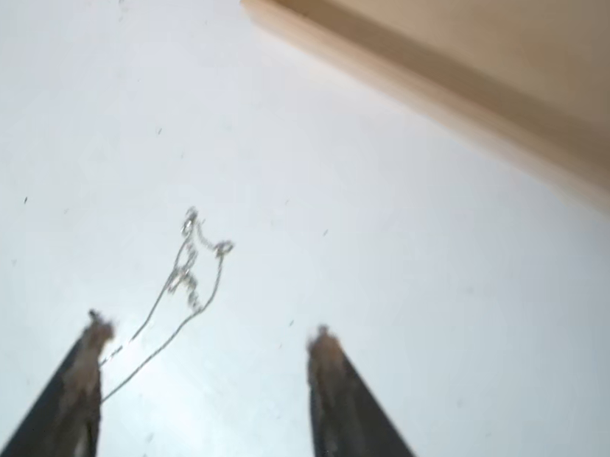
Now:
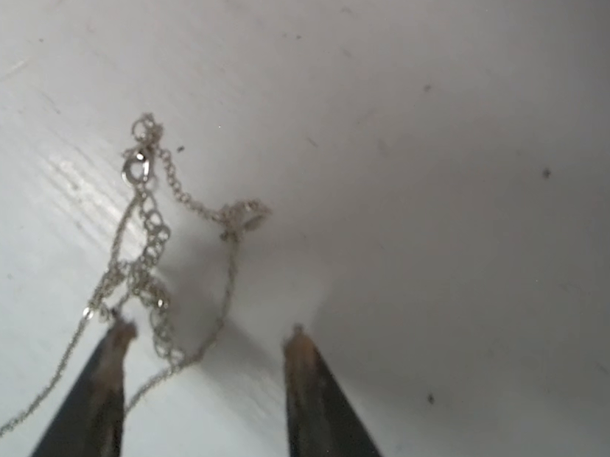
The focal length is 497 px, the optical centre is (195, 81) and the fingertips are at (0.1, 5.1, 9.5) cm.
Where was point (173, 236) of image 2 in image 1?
[198, 256]
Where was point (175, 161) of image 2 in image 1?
[202, 225]
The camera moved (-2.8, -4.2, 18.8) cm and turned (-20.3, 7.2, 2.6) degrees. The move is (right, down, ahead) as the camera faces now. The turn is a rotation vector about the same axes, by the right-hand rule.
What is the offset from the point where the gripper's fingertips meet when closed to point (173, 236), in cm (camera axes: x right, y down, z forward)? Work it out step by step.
Same point in image 1: (198, 256)
Lens distortion: small, but non-square pixels can throw off triangulation
Depth ≈ 10.8 cm
Right of the camera ≈ -0.5 cm
Down from the camera ≈ 3.1 cm
From the fingertips = (right, down, depth) − fingertips = (-0.5, 3.1, 10.8) − (0.1, 5.1, 9.5) = (-0.6, -2.0, 1.3) cm
Is that point where the fingertips would close? no
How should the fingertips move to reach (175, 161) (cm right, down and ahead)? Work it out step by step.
Same point in image 1: (202, 225)
Lens distortion: small, but non-square pixels can throw off triangulation
Depth ≈ 10.6 cm
Right of the camera = (x − centre x) × depth ÷ focal length = (175 − 195) × 10.6 ÷ 497 = -0.4 cm
Down from the camera = (y − centre y) × depth ÷ focal length = (161 − 81) × 10.6 ÷ 497 = 1.7 cm
From the fingertips = (right, down, depth) − fingertips = (-0.4, 1.7, 10.6) − (0.1, 5.1, 9.5) = (-0.5, -3.4, 1.1) cm
Is that point where the fingertips would close? no
